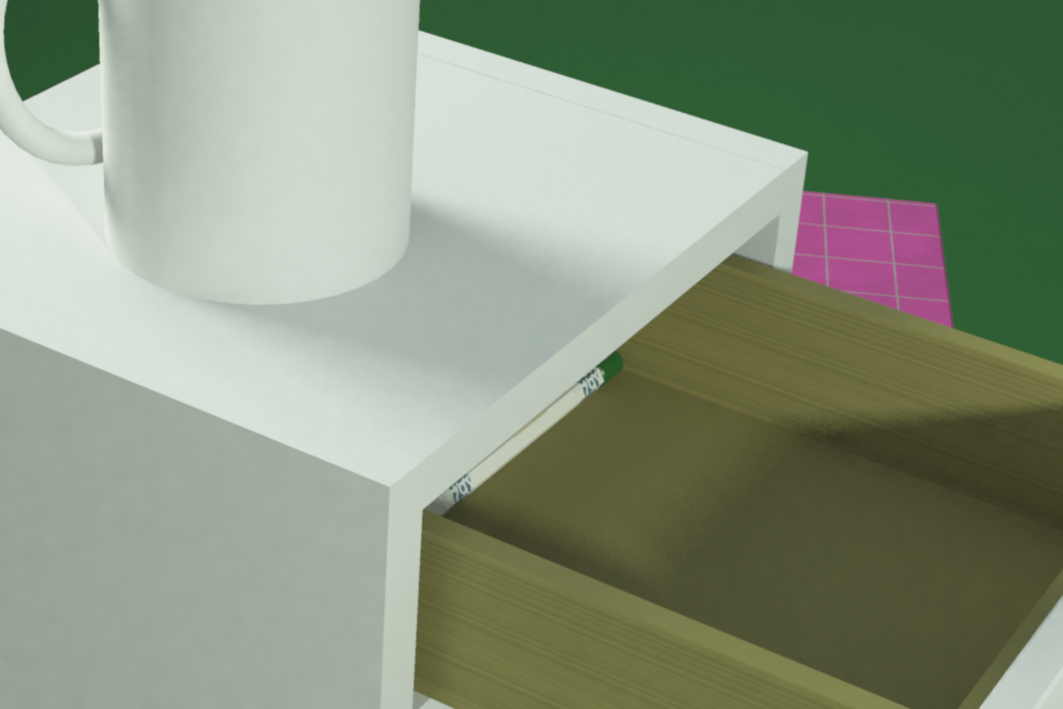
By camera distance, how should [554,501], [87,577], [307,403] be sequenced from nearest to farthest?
[307,403]
[87,577]
[554,501]

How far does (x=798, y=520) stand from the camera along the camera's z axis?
75.9 centimetres

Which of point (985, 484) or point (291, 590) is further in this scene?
point (985, 484)

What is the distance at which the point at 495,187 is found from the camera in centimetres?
76.1

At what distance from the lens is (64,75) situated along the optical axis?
3650 millimetres

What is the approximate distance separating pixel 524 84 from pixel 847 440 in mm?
162

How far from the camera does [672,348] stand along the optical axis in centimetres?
81.5

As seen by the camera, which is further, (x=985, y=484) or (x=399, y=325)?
(x=985, y=484)

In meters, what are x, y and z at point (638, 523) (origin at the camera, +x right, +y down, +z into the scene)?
(0.033, 0.052, 0.752)

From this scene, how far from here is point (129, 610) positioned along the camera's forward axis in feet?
2.263

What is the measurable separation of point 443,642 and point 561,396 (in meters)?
0.148

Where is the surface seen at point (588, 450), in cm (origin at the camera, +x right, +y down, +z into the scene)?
(1.8, 3.1, 78.5)

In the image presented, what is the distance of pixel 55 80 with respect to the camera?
143.02 inches

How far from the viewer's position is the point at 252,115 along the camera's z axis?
0.659m

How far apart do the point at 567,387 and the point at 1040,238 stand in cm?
280.2

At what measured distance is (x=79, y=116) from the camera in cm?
78.4

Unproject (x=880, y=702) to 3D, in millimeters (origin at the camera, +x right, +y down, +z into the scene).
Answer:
(86, 86, 601)

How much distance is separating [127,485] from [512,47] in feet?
10.553

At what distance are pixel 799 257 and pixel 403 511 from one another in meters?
1.064

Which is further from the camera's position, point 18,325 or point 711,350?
point 711,350

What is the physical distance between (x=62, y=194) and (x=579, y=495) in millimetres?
183

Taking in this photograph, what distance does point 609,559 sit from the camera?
73.4 cm

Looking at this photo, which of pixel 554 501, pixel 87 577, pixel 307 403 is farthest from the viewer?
pixel 554 501
